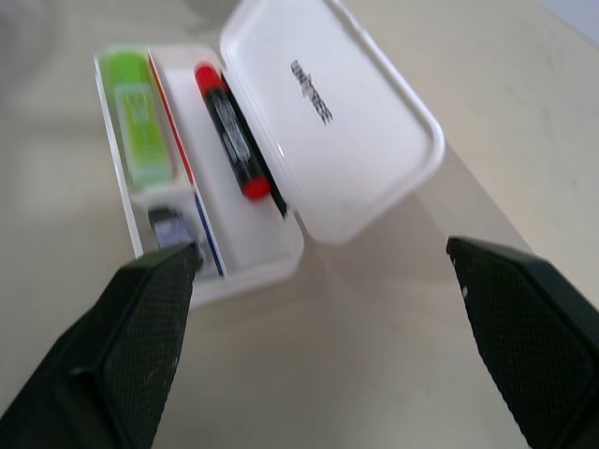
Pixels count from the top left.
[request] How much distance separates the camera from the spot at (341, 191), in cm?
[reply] about 20.2cm
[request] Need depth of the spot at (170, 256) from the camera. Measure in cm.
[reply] about 8.4cm
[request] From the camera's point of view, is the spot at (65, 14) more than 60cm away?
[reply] no
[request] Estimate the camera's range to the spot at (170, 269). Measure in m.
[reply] about 0.082m
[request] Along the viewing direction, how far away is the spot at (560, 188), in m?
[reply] about 0.322m
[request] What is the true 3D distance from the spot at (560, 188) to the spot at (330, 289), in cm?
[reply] about 25.4cm
